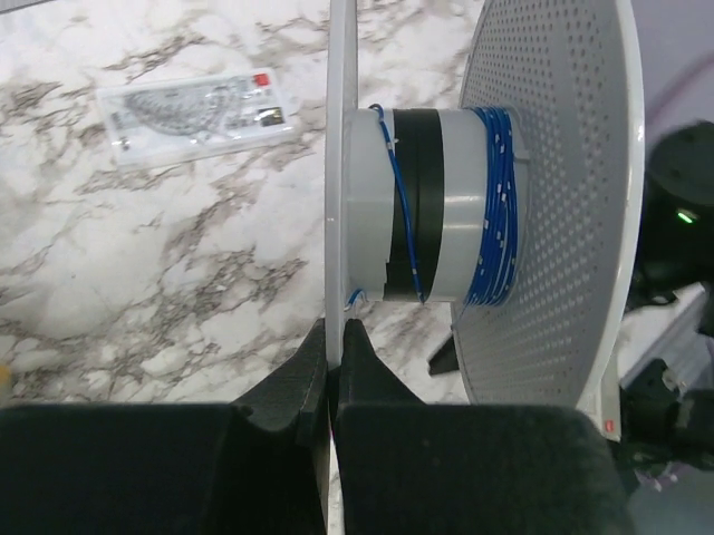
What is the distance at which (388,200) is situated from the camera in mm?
148

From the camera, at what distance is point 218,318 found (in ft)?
1.394

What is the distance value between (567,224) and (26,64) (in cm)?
47.5

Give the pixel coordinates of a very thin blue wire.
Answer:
[498,201]

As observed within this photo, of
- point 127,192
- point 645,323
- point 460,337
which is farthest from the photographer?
point 645,323

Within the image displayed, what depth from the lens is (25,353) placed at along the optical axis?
363 mm

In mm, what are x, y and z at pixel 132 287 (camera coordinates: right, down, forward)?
(-210, 13, 399)

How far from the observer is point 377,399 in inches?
3.15

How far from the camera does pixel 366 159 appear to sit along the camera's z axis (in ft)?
0.483

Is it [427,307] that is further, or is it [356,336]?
[427,307]

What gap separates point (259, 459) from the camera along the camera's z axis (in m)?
0.046

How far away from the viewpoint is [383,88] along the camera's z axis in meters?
0.524

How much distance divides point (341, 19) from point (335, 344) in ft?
0.255

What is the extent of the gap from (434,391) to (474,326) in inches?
12.83

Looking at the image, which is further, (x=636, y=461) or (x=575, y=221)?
(x=636, y=461)

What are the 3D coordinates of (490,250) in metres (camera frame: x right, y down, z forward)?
(0.045, -0.008, 0.152)

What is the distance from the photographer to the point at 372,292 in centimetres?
16.8

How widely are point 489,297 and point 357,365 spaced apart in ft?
0.265
